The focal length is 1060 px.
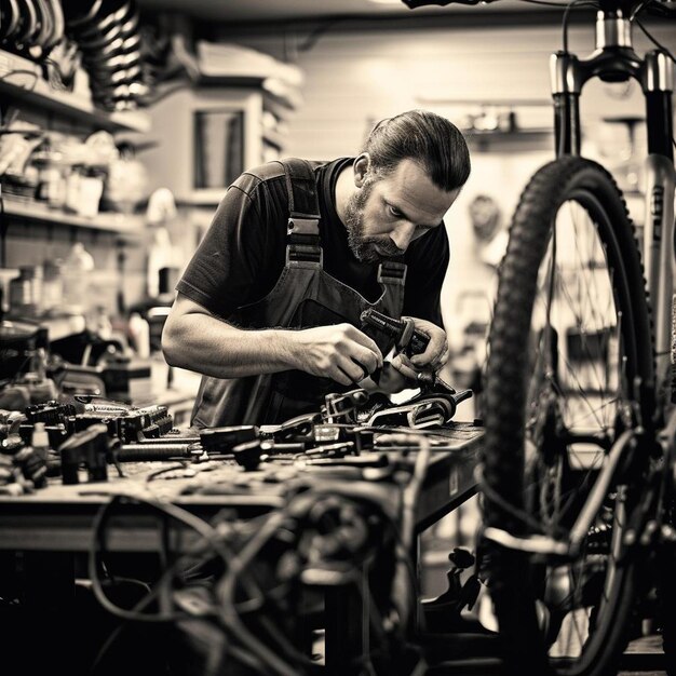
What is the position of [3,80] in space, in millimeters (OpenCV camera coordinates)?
(-1242, -957, 3949)

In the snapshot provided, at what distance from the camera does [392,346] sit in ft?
9.12

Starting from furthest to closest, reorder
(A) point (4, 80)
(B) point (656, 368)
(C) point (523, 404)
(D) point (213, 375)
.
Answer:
1. (A) point (4, 80)
2. (D) point (213, 375)
3. (B) point (656, 368)
4. (C) point (523, 404)

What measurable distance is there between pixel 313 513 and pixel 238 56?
4.82 metres

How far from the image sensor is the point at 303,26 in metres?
6.46

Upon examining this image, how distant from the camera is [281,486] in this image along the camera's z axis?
4.91ft

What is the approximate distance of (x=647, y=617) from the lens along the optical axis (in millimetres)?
2250

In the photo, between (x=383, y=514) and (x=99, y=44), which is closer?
(x=383, y=514)

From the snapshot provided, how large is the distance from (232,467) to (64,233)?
3641 mm

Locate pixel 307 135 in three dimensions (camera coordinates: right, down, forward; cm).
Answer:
(-19, -123, 646)

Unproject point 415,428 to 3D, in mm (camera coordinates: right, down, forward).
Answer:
(151, 177, 2082)

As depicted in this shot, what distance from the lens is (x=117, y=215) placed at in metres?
5.28

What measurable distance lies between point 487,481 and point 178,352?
1.13 metres

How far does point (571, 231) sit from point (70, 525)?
5.16 meters

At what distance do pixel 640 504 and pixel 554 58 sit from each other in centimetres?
90

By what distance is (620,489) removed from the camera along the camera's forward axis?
1.88 meters

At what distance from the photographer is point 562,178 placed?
1613 mm

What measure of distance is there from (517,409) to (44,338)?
288 centimetres

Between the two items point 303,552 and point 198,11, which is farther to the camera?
point 198,11

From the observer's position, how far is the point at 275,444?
73.9 inches

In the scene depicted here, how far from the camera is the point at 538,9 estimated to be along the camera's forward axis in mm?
6316

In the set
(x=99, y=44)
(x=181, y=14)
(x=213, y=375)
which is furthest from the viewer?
(x=181, y=14)
